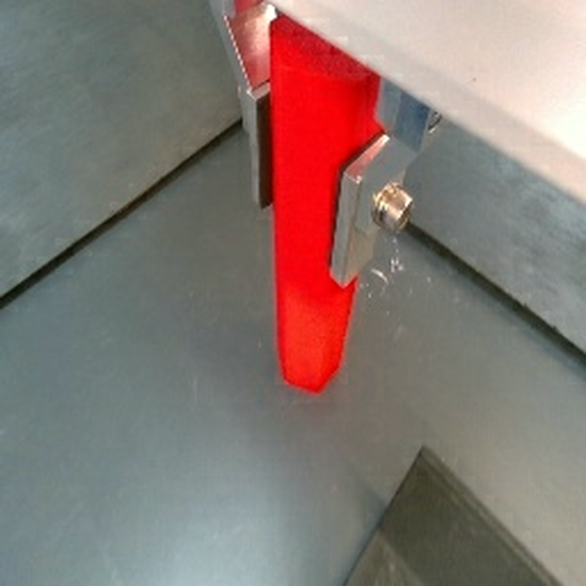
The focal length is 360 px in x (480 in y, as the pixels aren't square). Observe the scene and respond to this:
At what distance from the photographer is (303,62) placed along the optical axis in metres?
0.10

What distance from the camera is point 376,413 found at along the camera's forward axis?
0.21 metres

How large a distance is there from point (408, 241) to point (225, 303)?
0.463 feet

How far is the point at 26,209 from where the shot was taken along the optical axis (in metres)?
0.25

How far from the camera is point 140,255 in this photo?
0.882ft

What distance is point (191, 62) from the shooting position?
0.31 meters

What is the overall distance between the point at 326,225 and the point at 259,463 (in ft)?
0.37

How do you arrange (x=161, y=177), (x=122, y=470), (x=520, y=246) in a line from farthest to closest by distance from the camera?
1. (x=161, y=177)
2. (x=520, y=246)
3. (x=122, y=470)

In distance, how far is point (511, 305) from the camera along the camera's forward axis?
0.794ft

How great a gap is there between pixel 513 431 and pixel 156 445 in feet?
0.67

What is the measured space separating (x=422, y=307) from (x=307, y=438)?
105 mm

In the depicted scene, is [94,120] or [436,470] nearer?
[436,470]

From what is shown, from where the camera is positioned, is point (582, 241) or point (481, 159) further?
point (481, 159)

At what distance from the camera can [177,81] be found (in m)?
0.30

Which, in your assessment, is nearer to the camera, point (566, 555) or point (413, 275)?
point (566, 555)

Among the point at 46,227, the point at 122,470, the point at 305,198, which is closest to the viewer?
the point at 305,198

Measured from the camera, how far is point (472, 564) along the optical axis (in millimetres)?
153

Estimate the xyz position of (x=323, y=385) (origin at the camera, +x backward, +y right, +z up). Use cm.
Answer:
(-20.8, 2.2, -3.9)

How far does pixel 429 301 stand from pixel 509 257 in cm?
5.4

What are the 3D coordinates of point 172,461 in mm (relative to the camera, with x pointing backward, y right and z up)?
(-199, -63, -69)

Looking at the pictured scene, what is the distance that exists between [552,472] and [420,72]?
203mm

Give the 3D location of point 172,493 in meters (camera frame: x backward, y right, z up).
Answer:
(-0.191, -0.061, -0.079)

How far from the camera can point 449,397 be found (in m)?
0.21
